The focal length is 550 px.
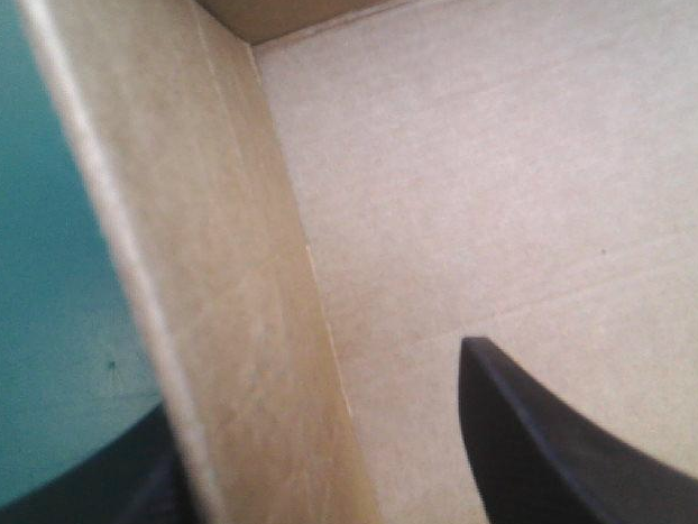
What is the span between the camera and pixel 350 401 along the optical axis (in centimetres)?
19.2

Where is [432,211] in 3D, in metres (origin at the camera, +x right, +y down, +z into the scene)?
(0.028, -0.017, 0.183)

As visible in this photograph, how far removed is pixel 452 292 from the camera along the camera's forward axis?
187mm

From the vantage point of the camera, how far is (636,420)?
0.19 metres

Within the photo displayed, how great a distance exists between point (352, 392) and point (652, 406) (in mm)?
100

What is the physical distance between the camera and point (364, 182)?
182mm

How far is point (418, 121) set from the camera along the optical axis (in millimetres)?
179

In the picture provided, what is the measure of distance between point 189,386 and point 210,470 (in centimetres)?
1.3

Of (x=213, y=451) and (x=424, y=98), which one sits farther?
(x=424, y=98)

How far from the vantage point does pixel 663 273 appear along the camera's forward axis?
0.18 meters

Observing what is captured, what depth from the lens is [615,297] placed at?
0.606 ft

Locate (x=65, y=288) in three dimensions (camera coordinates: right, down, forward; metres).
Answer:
(-0.095, 0.009, 0.189)

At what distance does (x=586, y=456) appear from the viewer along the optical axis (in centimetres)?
7.4

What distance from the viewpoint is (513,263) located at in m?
0.18

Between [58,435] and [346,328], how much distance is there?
0.11 m

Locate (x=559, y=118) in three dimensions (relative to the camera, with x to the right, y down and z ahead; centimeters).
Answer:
(6.8, -4.6, 17.8)

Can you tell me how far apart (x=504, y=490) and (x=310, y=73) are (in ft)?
0.44

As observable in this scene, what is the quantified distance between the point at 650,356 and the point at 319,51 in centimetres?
14.8

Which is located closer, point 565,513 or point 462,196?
point 565,513

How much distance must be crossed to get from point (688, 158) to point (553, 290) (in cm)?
5.9

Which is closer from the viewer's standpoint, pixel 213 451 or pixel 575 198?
pixel 213 451
